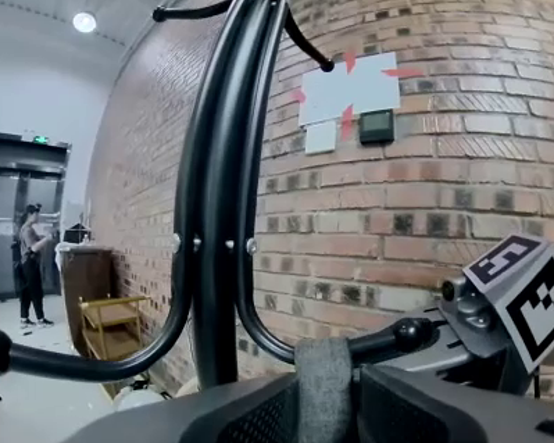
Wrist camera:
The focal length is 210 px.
Pixel <385, 192> or pixel <275, 290>, farther from camera? pixel <275, 290>
What's the depth of pixel <408, 231> in this frame, in centimeters? Digits only. 40.6
Pixel <246, 92> is how far from the camera, in centimeters? Digits only. 15.5
